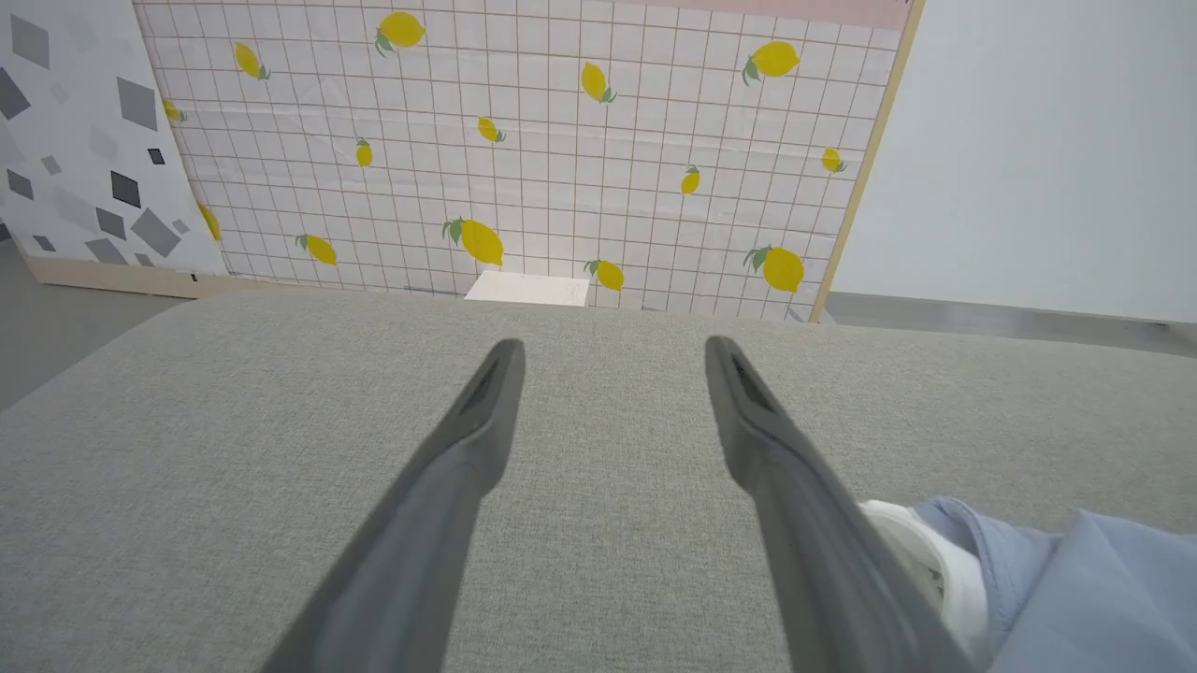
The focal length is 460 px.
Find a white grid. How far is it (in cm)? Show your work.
Location: (571, 188)
Edge pixels: (182, 123), (856, 172)
Size in pixels = sqrt((856 - 182)^2 + (172 - 123)^2) = 676 px
True size: about 113.0 cm
Distance = focal length * true size / size in pixels = 460 * 113.0 / 676 = 76.9 cm
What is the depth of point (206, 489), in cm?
21.8
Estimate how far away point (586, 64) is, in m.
0.682
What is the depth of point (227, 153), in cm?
79.3
